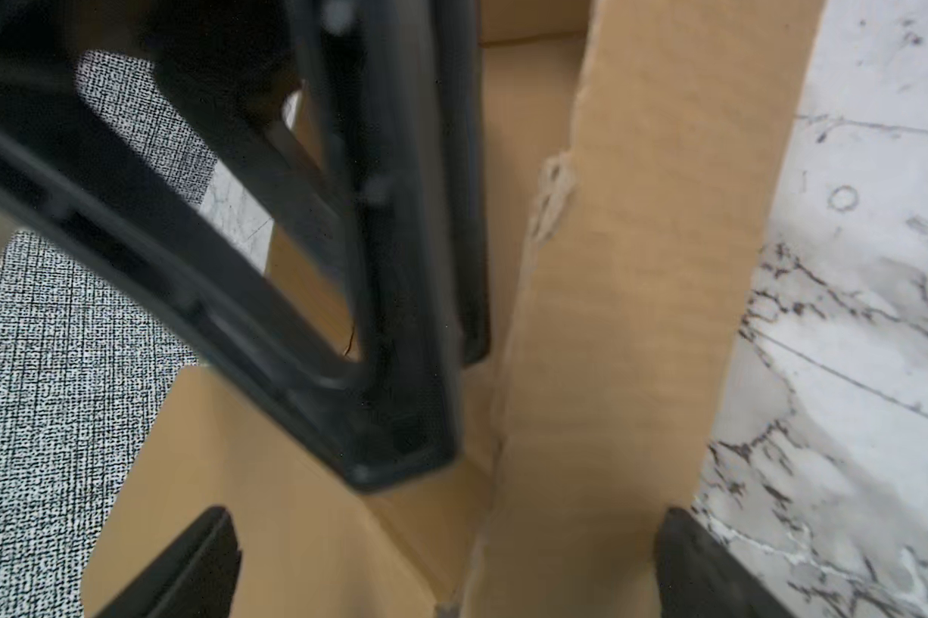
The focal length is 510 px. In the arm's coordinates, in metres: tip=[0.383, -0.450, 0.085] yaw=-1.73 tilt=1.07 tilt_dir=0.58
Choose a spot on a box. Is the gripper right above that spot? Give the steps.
Box: pixel (652, 17)
Going straight down, the gripper lands at: (635, 482)
Offset right in the picture ≈ 0.051 m
Offset up in the picture ≈ 0.074 m
Picture right, in the arm's axes = (cos(yaw), sin(yaw)) = (cos(-1.73), sin(-1.73)) = (-0.159, -0.987)
Picture up, in the arm's axes = (-sin(yaw), cos(yaw)) = (0.987, -0.159)
Move = offset right × picture right + offset up × picture up = 0.051 × (-0.159, -0.987) + 0.074 × (0.987, -0.159) = (0.065, -0.062) m
New position = tip + move = (0.383, -0.450) + (0.065, -0.062) = (0.448, -0.512) m
Length of the move = √(0.065² + (-0.062)²) = 0.090 m
Lined up (within 0.02 m)? 0.090 ≥ 0.02, so no
